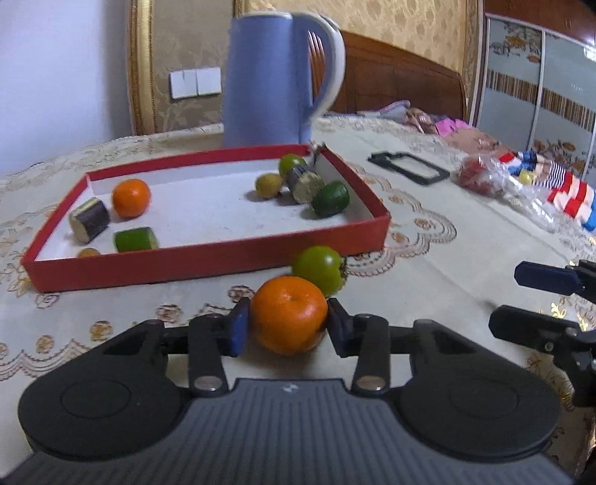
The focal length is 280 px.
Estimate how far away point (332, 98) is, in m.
0.366
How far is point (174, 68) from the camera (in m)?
0.705
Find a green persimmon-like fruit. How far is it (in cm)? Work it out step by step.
Pixel: (320, 268)
Opposite edges: (300, 253), (344, 283)
Span in the image = √((344 - 300)² + (283 - 253)²) = 53 px
Real span ≈ 3.6 cm
Distance = focal length · real span / span in the image = 280 · 3.6 / 53 = 19.0 cm
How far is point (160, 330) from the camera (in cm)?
9.1
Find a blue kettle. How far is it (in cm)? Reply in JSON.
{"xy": [275, 78], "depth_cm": 35.1}
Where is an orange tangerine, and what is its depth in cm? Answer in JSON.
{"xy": [289, 316], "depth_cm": 12.5}
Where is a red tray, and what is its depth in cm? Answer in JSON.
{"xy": [209, 261], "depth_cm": 18.8}
